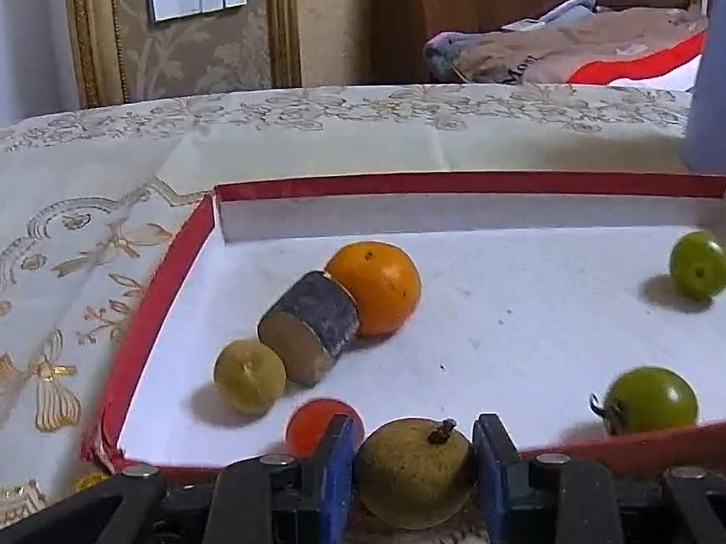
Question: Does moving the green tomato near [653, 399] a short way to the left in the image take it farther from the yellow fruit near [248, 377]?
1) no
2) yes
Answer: 1) no

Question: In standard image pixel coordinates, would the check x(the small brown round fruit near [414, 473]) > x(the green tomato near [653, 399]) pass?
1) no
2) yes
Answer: 1) no

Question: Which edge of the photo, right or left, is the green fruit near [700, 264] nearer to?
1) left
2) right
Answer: 2) right

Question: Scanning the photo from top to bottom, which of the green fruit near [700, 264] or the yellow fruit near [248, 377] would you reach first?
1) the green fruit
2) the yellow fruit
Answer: 1) the green fruit

